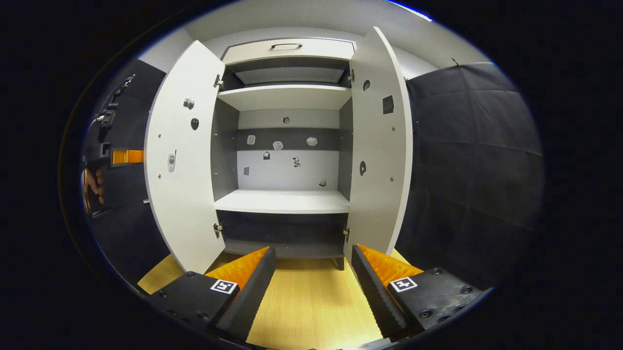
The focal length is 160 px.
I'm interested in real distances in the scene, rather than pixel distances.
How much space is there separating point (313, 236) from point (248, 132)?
0.614 metres

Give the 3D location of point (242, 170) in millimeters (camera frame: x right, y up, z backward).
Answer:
(-338, 43, -694)

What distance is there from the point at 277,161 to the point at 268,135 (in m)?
0.146

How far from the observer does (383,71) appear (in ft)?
0.703

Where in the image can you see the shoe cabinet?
(287,48)

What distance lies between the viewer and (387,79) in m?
0.211

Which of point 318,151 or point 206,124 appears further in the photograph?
point 318,151

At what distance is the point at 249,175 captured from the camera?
70.0 centimetres

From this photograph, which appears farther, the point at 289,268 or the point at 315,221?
the point at 315,221

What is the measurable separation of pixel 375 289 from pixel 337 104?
0.689 m

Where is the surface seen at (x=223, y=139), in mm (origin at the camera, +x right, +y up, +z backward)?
(-354, 179, -530)

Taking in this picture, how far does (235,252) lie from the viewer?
0.474 m

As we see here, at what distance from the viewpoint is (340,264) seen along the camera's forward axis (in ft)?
1.723

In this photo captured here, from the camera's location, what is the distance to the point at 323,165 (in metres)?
0.712

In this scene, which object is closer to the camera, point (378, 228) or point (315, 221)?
point (378, 228)

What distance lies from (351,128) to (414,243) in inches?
38.09

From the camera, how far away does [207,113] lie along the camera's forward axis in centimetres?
37.2

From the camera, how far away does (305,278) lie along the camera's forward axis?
0.465 metres

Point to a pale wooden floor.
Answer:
(311,301)
